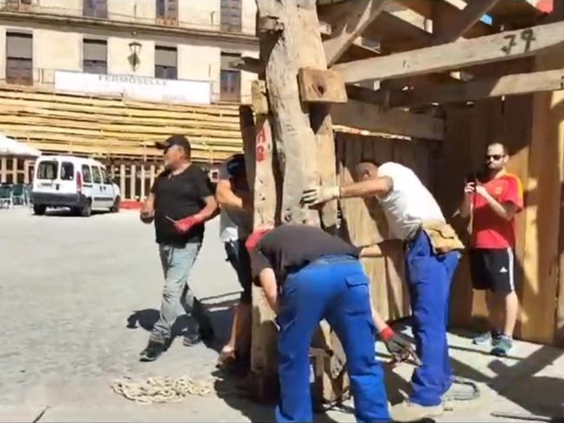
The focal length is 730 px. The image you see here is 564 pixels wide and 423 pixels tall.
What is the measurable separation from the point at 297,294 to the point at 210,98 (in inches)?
1105

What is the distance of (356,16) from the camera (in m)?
4.16

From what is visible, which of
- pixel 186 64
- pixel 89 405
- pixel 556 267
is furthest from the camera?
pixel 186 64

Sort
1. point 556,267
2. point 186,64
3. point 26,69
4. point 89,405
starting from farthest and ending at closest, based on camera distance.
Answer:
point 26,69 > point 186,64 > point 556,267 > point 89,405

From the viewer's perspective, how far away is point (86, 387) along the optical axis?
4.67 metres

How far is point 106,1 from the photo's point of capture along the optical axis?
141 inches

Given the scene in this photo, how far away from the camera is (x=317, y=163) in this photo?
4.27 m

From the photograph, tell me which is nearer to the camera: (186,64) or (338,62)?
(338,62)

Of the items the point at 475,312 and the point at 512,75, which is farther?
the point at 475,312

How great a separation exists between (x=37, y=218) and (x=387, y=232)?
15949mm

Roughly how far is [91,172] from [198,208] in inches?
680

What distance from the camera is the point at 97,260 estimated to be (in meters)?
11.1

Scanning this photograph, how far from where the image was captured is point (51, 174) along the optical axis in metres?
21.1

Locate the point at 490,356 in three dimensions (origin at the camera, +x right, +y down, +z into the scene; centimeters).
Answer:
(154, 108, 541)

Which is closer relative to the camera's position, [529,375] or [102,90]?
[529,375]

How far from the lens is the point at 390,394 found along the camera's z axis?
4.59 metres

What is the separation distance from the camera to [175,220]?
5.52 m

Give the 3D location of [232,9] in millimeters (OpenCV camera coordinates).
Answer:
(-315, -1275, 4596)

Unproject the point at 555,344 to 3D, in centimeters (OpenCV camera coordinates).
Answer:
(212, 103, 568)

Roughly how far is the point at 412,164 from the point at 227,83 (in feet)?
83.9

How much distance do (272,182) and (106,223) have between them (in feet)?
49.6

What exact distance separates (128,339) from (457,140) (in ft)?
10.7

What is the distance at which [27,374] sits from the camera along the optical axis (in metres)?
4.94
